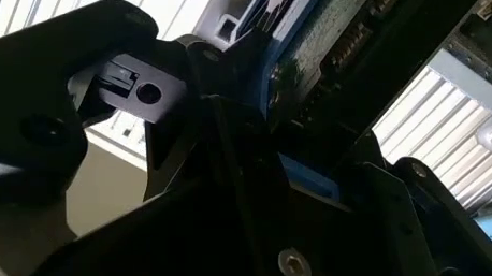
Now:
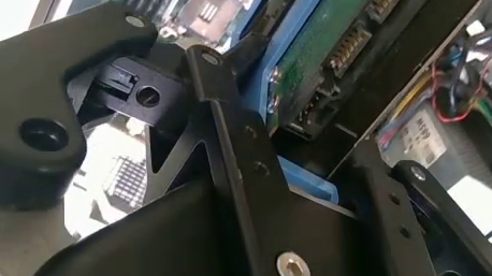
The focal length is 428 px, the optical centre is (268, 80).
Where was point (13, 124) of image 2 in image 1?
on the gripper
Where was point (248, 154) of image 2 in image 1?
on the gripper
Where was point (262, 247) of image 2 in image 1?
on the gripper
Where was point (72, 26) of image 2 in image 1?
on the gripper
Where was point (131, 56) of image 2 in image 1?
on the gripper
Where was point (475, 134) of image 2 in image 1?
out of view
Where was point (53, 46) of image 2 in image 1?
on the gripper
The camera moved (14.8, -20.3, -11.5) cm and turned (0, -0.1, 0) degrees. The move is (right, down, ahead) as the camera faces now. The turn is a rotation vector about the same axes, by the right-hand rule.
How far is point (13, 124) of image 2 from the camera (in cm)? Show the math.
In image 1: it moves with the camera, so can't triangulate
Depth ~ 6.6 cm
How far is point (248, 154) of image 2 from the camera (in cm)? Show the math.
In image 1: it moves with the camera, so can't triangulate
Depth ~ 8.4 cm
